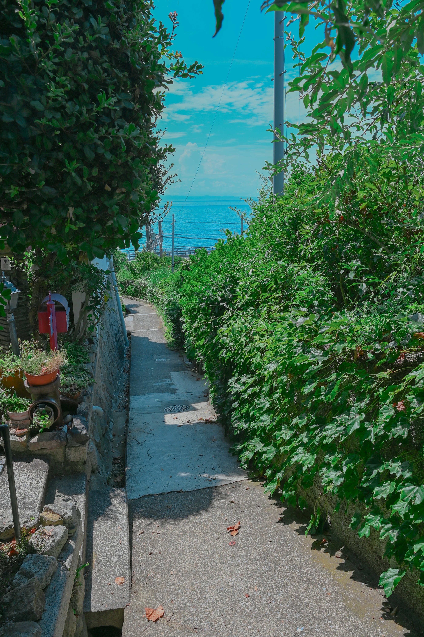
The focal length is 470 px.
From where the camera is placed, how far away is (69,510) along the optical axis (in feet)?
11.9

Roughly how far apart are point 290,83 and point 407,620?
10.7 ft

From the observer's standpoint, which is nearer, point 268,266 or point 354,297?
point 354,297

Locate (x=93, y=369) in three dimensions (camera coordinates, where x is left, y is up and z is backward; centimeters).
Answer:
(197, -86, -783)

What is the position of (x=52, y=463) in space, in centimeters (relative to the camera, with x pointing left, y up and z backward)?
(156, -142, -455)

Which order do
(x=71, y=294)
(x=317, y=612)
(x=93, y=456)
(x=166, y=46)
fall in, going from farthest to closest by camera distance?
(x=71, y=294) → (x=93, y=456) → (x=317, y=612) → (x=166, y=46)

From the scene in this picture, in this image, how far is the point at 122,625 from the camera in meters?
3.52

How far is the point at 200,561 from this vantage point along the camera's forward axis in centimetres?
399

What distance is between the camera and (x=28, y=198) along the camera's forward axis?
200 cm

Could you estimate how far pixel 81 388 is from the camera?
20.5ft

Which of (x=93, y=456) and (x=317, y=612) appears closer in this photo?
(x=317, y=612)

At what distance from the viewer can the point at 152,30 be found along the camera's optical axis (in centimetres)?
221

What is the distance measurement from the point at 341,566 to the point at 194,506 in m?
1.74

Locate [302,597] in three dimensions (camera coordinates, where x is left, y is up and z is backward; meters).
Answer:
(-0.66, -2.03, -3.36)

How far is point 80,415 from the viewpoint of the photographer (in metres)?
5.47

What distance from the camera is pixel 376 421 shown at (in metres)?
2.82

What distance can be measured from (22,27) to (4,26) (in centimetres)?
10

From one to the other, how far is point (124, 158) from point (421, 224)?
2.51m

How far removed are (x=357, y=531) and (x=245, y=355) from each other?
7.09 ft

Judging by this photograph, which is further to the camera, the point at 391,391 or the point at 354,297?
the point at 354,297

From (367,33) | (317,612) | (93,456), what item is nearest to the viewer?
(367,33)

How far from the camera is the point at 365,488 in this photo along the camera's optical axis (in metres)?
2.88

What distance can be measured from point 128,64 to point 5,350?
281 inches
